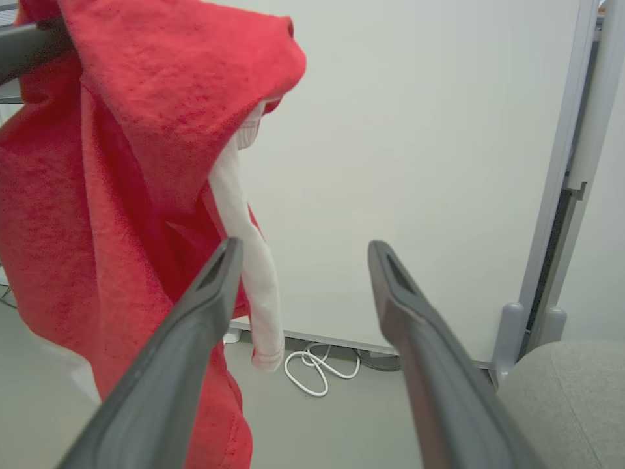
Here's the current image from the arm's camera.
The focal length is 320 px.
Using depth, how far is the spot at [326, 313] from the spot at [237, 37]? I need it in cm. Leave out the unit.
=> 74.3
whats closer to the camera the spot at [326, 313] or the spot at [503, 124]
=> spot at [503, 124]
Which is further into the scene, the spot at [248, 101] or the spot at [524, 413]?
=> spot at [524, 413]
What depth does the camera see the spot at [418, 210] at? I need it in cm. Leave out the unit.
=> 66.2
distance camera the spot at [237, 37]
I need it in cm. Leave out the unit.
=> 11.5
